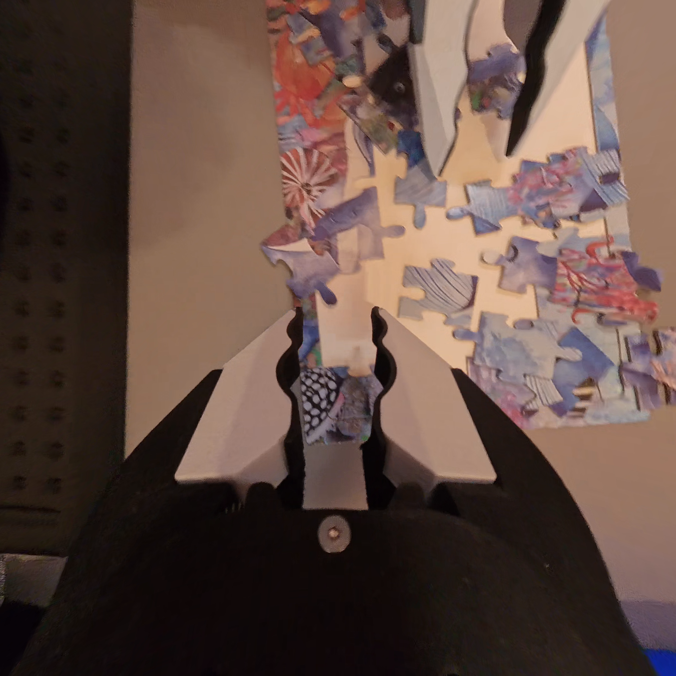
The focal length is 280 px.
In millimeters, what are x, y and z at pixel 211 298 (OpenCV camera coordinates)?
(-86, -27, 193)

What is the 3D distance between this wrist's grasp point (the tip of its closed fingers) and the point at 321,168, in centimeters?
10.7

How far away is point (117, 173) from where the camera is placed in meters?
0.190

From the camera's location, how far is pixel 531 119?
152 millimetres

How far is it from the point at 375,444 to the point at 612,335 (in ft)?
0.544

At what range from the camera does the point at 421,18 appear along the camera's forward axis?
11.6cm

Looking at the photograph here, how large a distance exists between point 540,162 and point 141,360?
0.296 metres

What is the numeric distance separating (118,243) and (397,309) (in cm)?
19.2

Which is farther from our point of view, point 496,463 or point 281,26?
point 281,26

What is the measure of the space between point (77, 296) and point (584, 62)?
13.96 inches

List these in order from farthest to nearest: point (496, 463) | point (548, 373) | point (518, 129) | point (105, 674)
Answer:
point (548, 373) > point (518, 129) > point (496, 463) > point (105, 674)

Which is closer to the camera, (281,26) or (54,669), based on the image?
(54,669)

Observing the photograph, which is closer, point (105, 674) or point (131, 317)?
point (105, 674)

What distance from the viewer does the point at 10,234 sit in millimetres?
176

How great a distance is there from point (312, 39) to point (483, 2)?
11.4 cm

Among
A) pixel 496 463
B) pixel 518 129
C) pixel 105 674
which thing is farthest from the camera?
pixel 518 129

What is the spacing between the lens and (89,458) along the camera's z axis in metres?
0.177

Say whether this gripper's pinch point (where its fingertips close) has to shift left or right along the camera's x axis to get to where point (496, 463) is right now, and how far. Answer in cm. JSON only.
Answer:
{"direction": "right", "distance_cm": 3.6}

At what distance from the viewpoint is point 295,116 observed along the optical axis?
0.192 m

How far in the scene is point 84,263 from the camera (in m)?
0.177

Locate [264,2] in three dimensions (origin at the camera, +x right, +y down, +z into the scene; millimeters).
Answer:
(-50, -229, 193)

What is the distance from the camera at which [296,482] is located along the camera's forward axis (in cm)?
18.7

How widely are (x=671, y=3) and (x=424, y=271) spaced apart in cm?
23.2

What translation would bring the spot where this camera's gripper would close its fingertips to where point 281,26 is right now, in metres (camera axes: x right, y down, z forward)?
(-0.039, -0.197, 0.040)

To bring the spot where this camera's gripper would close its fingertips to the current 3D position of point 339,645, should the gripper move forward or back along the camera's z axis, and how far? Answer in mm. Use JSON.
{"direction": "back", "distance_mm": 114}

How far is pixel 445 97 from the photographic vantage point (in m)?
0.138

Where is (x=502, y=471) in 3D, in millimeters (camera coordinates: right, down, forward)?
(37, 30, 64)
